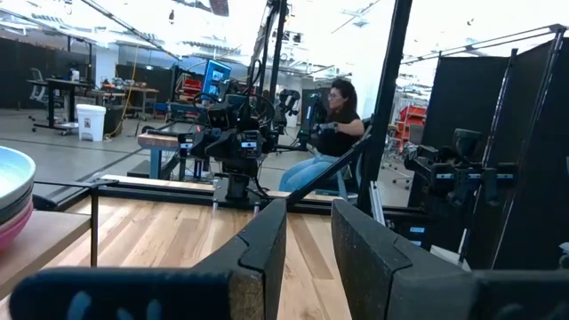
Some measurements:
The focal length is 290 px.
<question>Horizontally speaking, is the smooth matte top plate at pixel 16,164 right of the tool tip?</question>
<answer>no</answer>
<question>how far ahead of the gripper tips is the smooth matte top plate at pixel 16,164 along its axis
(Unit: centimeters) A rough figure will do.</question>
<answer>13</answer>
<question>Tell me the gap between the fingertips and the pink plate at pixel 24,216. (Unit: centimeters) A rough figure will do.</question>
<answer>24</answer>
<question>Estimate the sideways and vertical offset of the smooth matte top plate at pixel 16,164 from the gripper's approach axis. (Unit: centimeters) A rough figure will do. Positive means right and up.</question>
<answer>(-24, -3)</answer>
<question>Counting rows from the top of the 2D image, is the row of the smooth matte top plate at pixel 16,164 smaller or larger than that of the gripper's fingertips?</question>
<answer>smaller</answer>
